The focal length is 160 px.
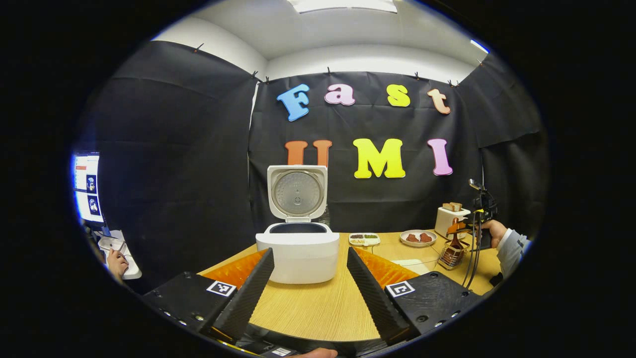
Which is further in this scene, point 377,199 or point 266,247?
point 377,199

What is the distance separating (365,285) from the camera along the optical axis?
8.7 cm

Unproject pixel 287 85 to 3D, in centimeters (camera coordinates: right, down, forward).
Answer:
(-24.2, -89.2, 106.6)

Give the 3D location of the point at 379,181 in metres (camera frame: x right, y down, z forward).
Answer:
(0.394, 0.000, 0.950)

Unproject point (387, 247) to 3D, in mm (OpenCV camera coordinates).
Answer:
(311, 332, 597)

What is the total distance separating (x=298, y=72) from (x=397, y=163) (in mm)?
1180

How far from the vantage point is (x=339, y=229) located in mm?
979

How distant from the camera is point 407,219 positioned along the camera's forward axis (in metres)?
0.894

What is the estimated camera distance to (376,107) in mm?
951

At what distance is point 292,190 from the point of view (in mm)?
594

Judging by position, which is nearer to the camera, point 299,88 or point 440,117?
point 440,117

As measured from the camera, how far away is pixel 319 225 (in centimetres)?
56.3

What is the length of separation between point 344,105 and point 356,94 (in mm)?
145

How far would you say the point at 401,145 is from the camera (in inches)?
36.16

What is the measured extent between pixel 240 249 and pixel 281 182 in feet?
2.409

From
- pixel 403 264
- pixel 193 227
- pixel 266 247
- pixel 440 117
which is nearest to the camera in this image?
pixel 266 247

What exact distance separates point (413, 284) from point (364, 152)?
990 millimetres

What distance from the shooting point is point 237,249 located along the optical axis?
888 millimetres

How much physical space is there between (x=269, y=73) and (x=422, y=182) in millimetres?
1639

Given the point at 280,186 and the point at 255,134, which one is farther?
the point at 255,134

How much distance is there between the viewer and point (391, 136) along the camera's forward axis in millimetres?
934

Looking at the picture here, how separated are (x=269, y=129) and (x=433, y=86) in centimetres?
140.8

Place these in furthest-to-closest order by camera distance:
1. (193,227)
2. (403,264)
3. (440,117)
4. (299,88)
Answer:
(299,88), (440,117), (193,227), (403,264)
